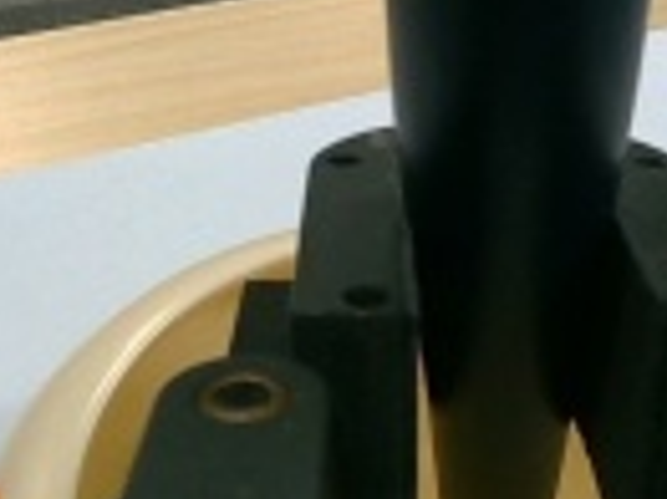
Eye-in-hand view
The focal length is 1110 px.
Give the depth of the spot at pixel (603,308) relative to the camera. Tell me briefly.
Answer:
Looks like 3.5 in.
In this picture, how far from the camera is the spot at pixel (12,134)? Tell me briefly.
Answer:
14.1 in.
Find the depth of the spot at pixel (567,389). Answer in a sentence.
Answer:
I'd estimate 3.8 in.
